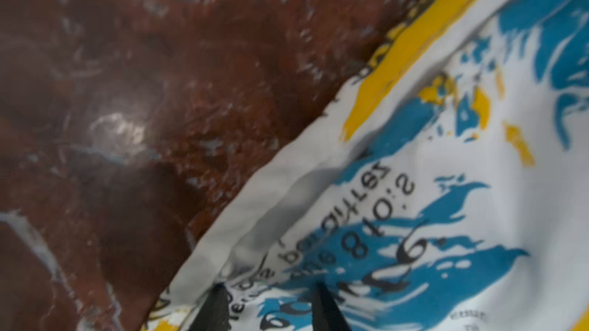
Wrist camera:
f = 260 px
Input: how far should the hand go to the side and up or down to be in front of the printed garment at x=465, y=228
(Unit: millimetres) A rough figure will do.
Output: right: 63 millimetres, up: 29 millimetres
